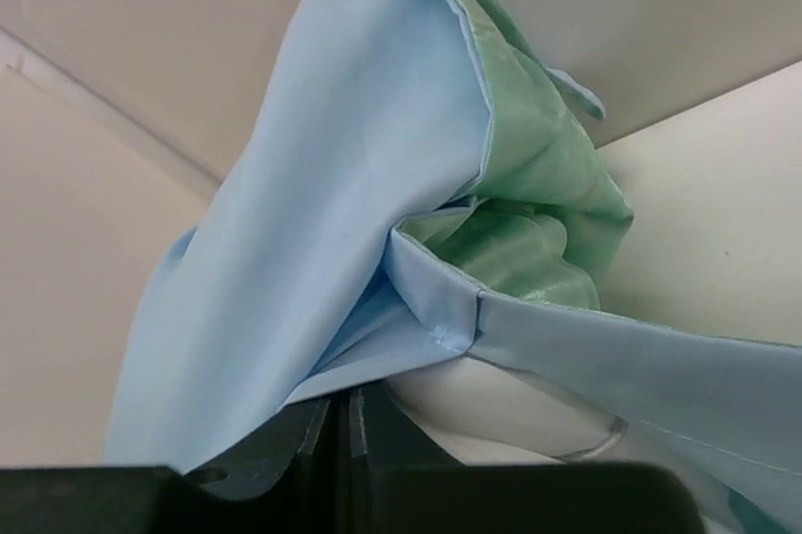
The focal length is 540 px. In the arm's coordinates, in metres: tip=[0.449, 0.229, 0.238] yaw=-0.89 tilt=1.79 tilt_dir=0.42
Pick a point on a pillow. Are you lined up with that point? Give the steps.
Pillow: at (515, 401)
Spot straight below the gripper: below the picture
Offset right in the picture ≈ 0.033 m
Offset up in the picture ≈ -0.027 m (as if seen from straight overhead; perspective puts the point's pixel above the landing spot)
Picture right, in the arm's axes = (cos(yaw), sin(yaw)) = (cos(-0.89), sin(-0.89)) = (0.629, -0.777)
Picture up, in the arm's axes = (-sin(yaw), cos(yaw)) = (0.777, 0.629)
Move = offset right · picture right + offset up · picture up = 0.033 · (0.629, -0.777) + (-0.027) · (0.777, 0.629) = (0.000, -0.043) m
New position = tip + move = (0.449, 0.229) + (0.000, -0.043) = (0.449, 0.186) m
Distance to move = √(0.000² + (-0.043)²) = 0.043 m
Lined up (within 0.02 m)? 0.043 ≥ 0.02, so no
